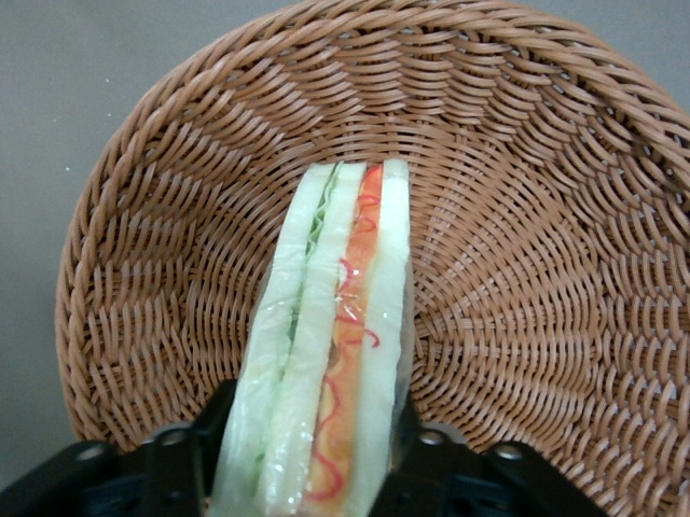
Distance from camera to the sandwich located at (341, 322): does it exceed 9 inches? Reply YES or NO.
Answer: NO.
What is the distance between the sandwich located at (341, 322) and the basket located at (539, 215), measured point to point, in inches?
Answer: Roughly 4.8 inches.
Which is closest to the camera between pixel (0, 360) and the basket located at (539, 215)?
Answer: The basket located at (539, 215).
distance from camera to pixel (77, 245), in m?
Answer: Roughly 0.180 meters.
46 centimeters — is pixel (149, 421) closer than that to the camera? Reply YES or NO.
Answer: YES.
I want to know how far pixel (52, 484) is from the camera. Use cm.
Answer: Roughly 9.5 centimeters.
